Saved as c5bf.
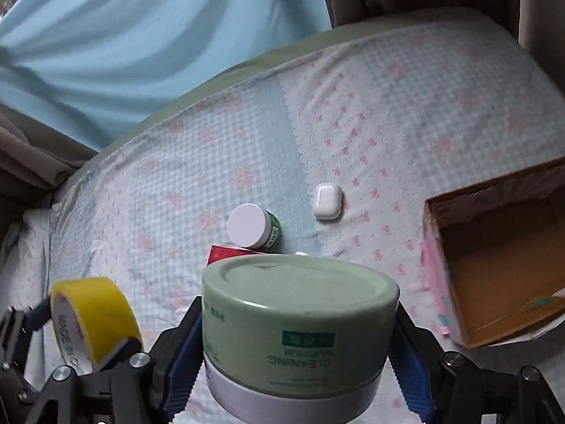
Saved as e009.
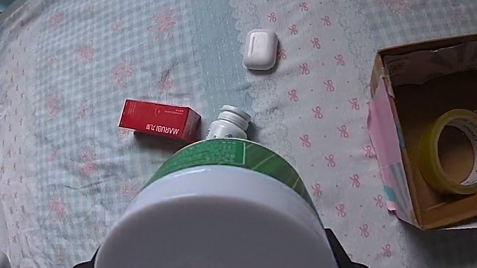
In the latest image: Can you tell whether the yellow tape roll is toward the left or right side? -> right
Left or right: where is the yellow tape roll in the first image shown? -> left
